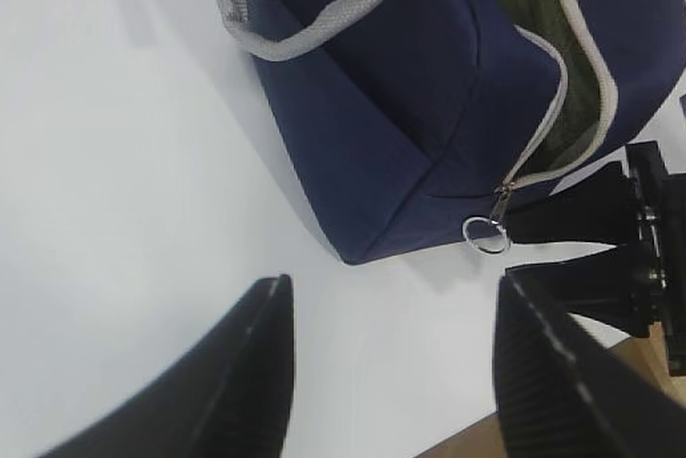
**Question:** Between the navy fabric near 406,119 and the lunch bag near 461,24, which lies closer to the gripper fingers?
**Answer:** The lunch bag.

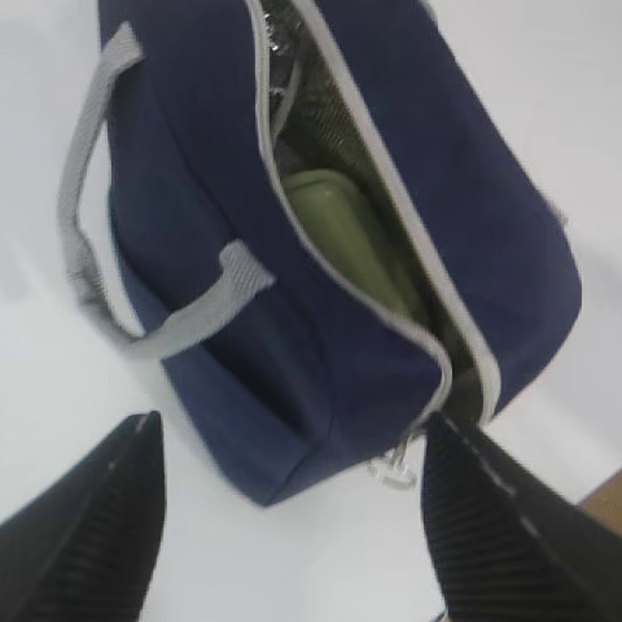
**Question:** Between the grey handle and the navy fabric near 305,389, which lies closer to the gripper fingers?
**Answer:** The grey handle.

